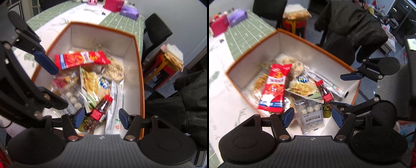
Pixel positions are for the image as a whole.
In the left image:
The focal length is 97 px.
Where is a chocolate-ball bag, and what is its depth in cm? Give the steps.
Pixel: (99, 112)
Opposite edges: (85, 132), (111, 97)
Span in the image = √((111 − 85)² + (132 − 97)²) = 44 px
True span ≈ 9.9 cm
Distance from the camera = focal length × true span / span in the image = 97 × 9.9 / 44 = 21.8 cm
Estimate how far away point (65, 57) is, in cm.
21.9
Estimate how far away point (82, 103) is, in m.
0.204
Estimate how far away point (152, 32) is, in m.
0.562
